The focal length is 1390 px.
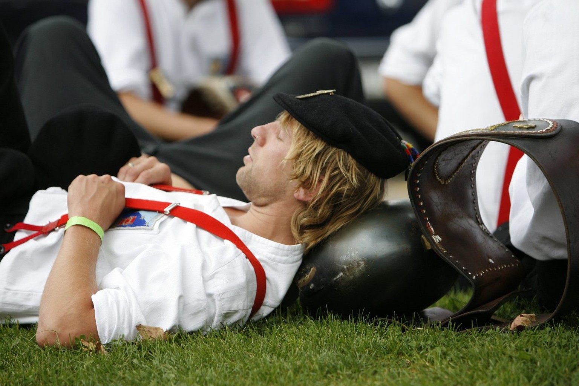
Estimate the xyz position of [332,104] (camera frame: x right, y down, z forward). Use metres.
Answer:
(0.16, -0.33, 5.18)

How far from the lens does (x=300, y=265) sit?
17.9ft

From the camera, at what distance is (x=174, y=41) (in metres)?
11.0

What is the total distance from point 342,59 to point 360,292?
8.23 feet

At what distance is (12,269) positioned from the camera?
5137mm

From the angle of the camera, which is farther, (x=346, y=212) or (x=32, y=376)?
(x=346, y=212)

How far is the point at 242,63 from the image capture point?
11437 mm

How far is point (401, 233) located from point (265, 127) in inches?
32.2

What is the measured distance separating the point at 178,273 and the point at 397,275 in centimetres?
79

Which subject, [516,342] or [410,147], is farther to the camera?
[410,147]

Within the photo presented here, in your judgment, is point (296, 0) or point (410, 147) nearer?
point (410, 147)

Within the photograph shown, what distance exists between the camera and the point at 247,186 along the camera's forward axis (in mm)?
5504

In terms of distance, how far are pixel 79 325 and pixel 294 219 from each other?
119 cm

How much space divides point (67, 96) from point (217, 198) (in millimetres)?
1955

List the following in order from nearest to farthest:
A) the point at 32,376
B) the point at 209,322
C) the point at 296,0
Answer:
the point at 32,376 → the point at 209,322 → the point at 296,0

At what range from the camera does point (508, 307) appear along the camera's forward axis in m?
5.59

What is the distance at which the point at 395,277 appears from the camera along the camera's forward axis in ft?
16.3

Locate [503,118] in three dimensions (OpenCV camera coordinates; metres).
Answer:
(0.99, -0.34, 6.41)

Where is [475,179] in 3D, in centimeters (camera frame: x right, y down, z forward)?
(79, -6, 589)

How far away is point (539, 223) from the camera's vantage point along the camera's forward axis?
4891 millimetres

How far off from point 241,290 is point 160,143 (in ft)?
9.72

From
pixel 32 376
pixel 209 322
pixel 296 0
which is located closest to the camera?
pixel 32 376

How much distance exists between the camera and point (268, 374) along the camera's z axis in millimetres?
4129
